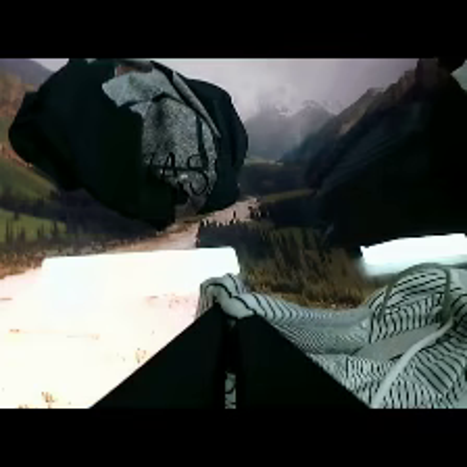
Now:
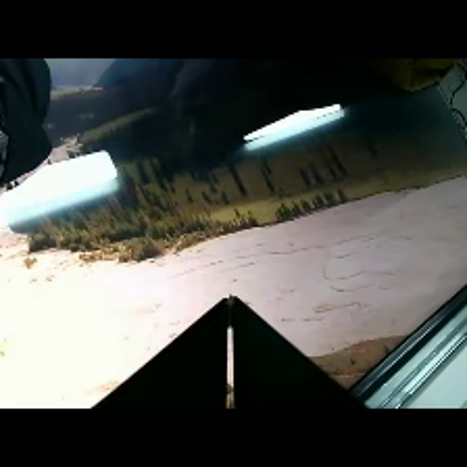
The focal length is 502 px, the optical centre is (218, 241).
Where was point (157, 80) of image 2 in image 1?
[329, 168]
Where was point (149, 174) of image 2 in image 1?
[309, 240]
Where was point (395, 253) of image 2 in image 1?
out of view
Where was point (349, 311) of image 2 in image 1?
out of view
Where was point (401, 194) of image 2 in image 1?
out of view
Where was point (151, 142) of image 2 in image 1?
[315, 215]
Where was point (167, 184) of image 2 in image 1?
[323, 252]
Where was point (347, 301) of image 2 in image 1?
out of view
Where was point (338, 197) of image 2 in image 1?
out of view
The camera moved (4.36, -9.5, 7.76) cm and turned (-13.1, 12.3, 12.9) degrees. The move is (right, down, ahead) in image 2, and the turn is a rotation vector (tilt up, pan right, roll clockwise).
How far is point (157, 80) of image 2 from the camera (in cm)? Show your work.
Same point in image 1: (329, 168)
Lens distortion: small
With the camera's turn undone = (329, 168) rotated by (13.1, -12.3, -12.9) degrees = (190, 36)
Parallax in y = 36 - 80 = -44 px
Pixels from centre = 36 - 241 = -205 px
Depth = (focal length * move down - pixels from centre * move ahead) / parallax = (502 * (-9.5) - (-205) * 7.76) / (-44) = (-4769 - (-1590.8)) / (-44) = -3178.2 / (-44) = 72.2 cm
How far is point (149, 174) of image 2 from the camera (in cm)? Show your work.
Same point in image 1: (309, 240)
Lens distortion: small
With the camera's turn undone = (309, 240) rotated by (13.1, -12.3, -12.9) degrees = (186, 116)
Parallax in y = 116 - 174 = -58 px
Pixels from centre = 116 - 241 = -125 px
Depth = (focal length * move down - pixels from centre * move ahead) / parallax = (502 * (-9.5) - (-125) * 7.76) / (-58) = (-4769 - (-970)) / (-58) = -3799 / (-58) = 65.5 cm
